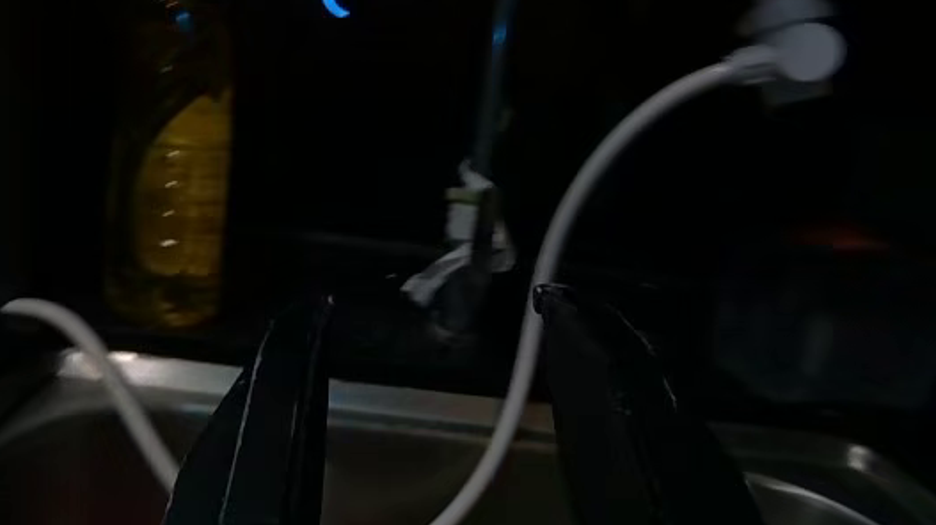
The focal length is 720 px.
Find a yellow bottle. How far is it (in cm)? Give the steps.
Pixel: (174, 132)
Edge pixels: (123, 120), (231, 128)
Size in the image = sqrt((231 - 123)**2 + (128 - 120)**2) = 108 px
Physical size ~ 7.2 cm
Depth = focal length * physical size / size in the image = 720 * 7.2 / 108 = 48.0 cm
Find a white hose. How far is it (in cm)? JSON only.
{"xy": [727, 73], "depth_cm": 34.9}
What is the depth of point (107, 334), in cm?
45.0
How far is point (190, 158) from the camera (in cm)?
46.5
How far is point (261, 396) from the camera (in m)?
0.08
